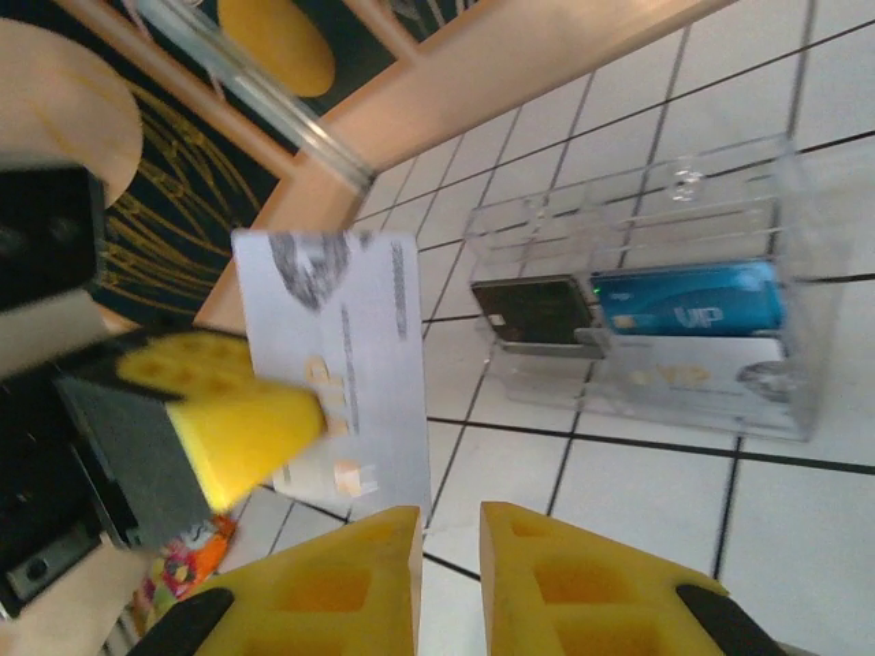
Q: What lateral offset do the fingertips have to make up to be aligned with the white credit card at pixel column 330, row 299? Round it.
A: 3 cm left
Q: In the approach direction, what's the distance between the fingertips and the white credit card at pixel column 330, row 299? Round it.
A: 7 cm
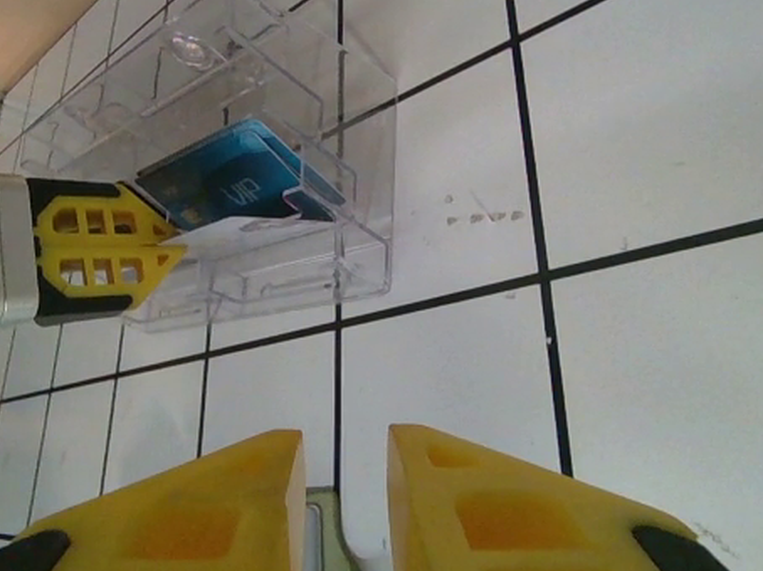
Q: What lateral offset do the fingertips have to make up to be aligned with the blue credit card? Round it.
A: 4 cm left
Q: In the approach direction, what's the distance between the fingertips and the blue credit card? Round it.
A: 18 cm
